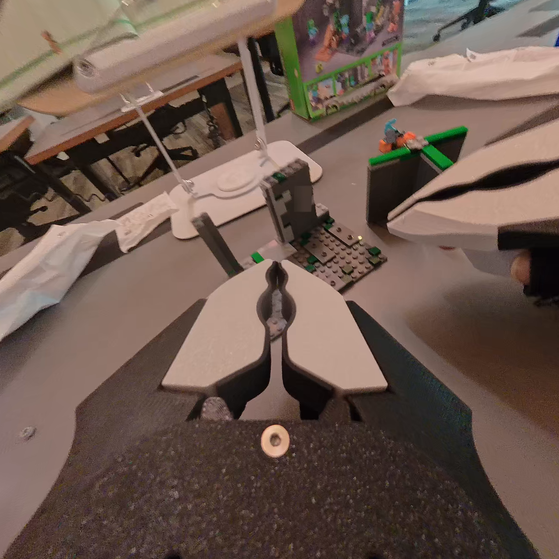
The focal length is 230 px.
Q: Report the point-to-point distance between pixel 26,268 and pixel 44,445. Answer in centimeters.
A: About 18.3 centimetres.
Q: Please report the distance between the lens and pixel 501,42. Answer in centimeters.
A: About 47.5 centimetres.
Q: At what distance from the camera does pixel 409,14 appear, in centimeters?
A: About 367.5 centimetres.
Q: Compute the depth of pixel 294,143 in camera coordinates. Answer in centimeters.
A: About 40.6 centimetres.
Q: What's the camera depth reading for pixel 47,153, in centimeters?
A: About 112.7 centimetres.
Q: Tell me if pixel 44,445 is farther away than pixel 26,268. (Y/N)
A: N.
